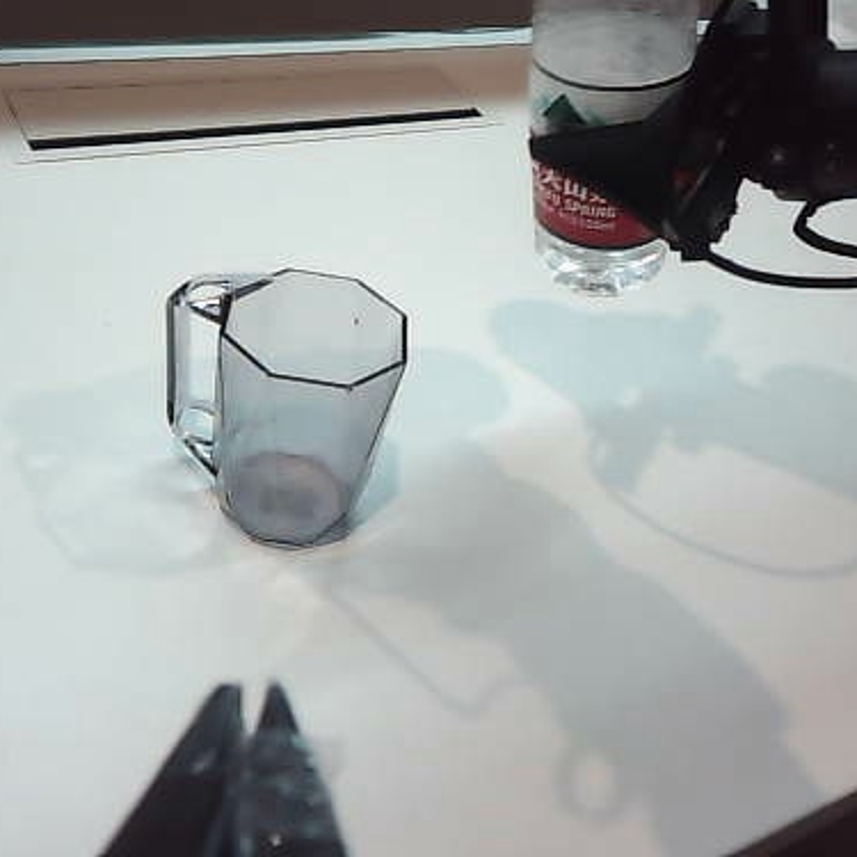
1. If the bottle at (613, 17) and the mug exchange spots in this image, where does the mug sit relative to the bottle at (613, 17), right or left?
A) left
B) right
B) right
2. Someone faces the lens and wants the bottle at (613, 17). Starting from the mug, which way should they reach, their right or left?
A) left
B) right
A) left
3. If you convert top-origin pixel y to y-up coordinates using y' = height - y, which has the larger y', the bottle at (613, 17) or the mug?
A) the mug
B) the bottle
B) the bottle
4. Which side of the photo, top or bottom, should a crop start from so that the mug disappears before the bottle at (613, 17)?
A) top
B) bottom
B) bottom
